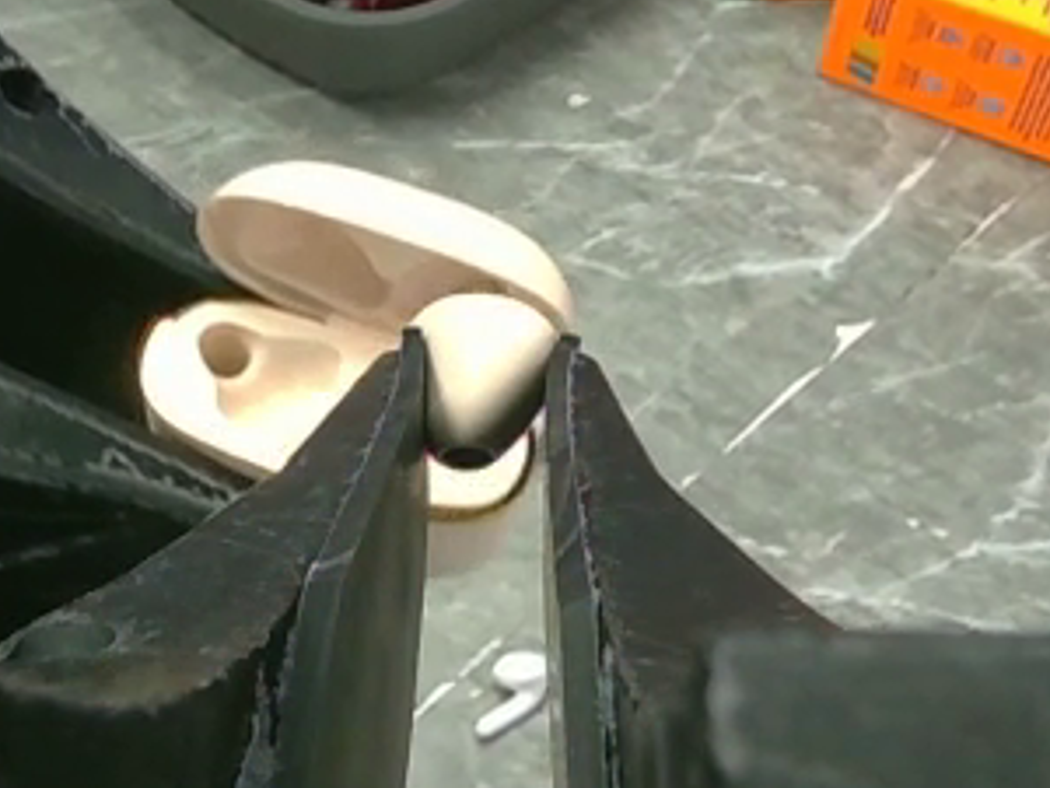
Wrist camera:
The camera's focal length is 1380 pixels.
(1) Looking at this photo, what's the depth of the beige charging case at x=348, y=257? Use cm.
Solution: 18.3 cm
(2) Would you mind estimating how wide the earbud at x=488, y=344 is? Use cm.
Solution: 1.2 cm
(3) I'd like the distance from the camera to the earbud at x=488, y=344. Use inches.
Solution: 5.5 in
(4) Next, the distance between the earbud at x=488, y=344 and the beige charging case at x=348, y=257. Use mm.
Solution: 48 mm
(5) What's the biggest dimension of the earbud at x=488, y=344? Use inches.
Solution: 0.7 in
